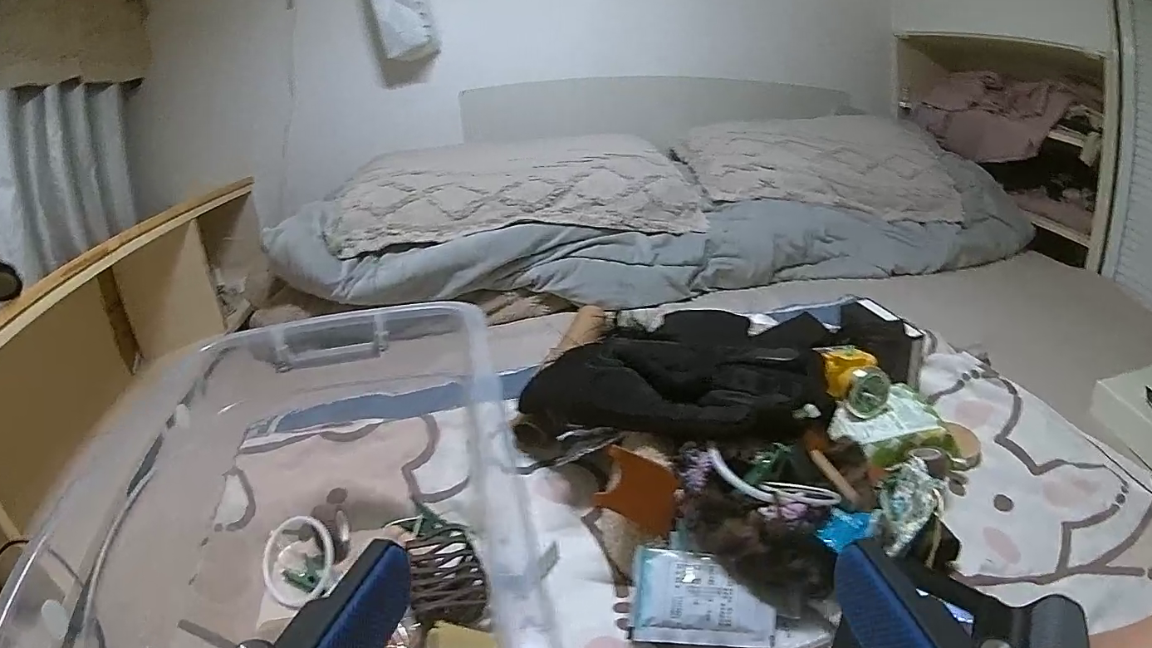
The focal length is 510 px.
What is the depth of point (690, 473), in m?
0.333
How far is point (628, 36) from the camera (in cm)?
102.2
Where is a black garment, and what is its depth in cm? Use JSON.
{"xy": [690, 381], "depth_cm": 37.3}
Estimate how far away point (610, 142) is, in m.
0.917
